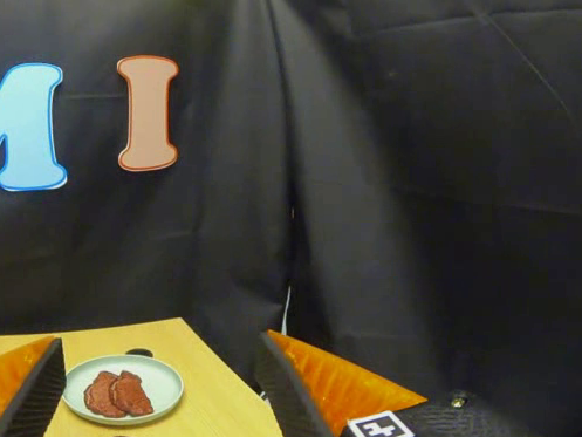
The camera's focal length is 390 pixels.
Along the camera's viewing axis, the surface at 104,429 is 42 cm out.
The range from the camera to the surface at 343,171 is 83 cm.
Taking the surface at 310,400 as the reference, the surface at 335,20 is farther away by 69 cm.
